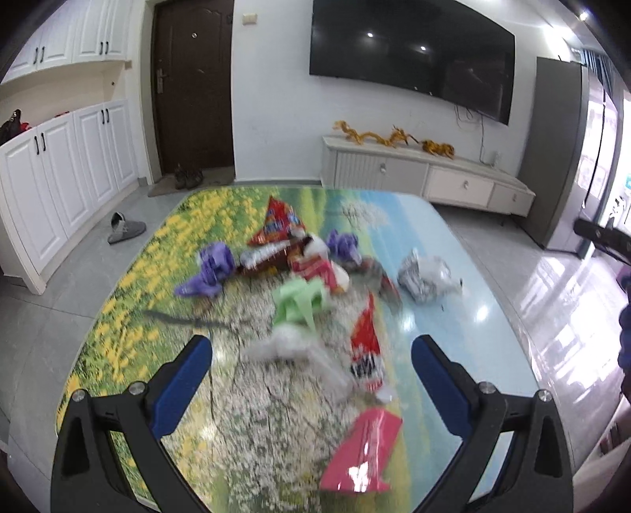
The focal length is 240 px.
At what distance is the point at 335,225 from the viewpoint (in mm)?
422

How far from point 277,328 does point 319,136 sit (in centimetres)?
149.8

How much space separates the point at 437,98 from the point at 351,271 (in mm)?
1664

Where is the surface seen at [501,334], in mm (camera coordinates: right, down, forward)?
(255, 92, 242)

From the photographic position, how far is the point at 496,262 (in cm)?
116.2

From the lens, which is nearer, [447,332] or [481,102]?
[447,332]

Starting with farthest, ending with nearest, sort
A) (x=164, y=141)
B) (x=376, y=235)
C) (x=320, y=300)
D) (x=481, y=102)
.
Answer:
(x=164, y=141)
(x=481, y=102)
(x=376, y=235)
(x=320, y=300)

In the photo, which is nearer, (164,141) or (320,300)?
(320,300)

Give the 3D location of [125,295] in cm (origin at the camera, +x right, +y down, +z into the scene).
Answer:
(-26.7, 4.2, 27.0)

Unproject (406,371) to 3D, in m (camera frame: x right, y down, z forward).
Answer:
(0.095, 0.106, 0.215)

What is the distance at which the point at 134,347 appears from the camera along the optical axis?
0.696 feet

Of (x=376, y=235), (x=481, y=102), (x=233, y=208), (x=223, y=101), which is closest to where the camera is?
(x=376, y=235)

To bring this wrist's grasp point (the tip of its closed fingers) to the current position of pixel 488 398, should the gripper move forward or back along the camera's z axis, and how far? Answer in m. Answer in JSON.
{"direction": "back", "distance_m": 0.076}

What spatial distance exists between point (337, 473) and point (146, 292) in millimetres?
311

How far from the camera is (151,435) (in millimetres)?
42

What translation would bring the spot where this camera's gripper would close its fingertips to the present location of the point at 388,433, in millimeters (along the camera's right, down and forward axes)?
(58, 90, 13)

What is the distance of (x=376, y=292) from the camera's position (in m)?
0.301

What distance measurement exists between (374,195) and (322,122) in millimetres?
1116

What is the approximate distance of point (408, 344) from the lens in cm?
24.0

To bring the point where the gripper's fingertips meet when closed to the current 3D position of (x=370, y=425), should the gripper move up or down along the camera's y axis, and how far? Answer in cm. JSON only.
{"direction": "down", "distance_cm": 8.4}

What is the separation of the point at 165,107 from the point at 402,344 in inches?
101.18

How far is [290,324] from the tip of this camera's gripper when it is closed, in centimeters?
9.5

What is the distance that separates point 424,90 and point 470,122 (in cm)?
48.8

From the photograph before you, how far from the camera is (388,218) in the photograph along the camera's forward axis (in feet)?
1.483

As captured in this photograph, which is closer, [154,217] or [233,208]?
[233,208]

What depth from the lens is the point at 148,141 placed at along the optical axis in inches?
65.34

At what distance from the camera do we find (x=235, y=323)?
0.835 ft
